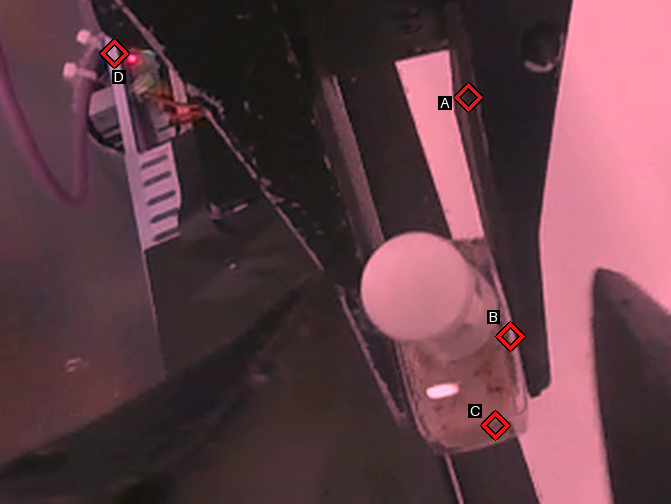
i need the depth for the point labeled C About 6.6 inches.
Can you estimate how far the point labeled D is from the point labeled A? About 17.9 inches.
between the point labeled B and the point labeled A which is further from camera The point labeled B.
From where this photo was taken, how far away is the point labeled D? About 22.1 inches.
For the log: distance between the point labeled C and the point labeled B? About 0.7 inches.
